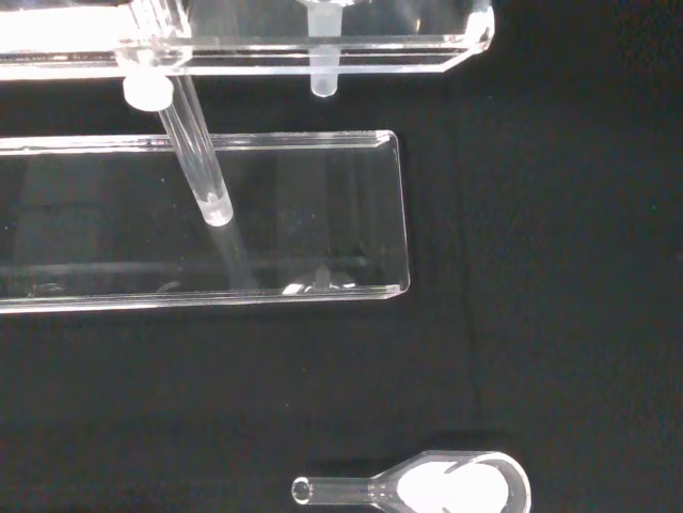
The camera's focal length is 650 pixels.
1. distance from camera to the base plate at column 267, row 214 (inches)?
around 13.8 inches
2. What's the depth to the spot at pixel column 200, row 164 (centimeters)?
around 28.2 centimeters
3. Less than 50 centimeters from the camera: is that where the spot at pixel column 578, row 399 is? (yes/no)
yes
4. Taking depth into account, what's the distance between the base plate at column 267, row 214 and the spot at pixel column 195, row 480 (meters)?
around 0.138 meters
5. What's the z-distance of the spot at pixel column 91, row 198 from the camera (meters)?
around 0.350 meters
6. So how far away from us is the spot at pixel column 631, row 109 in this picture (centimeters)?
around 38.3 centimeters
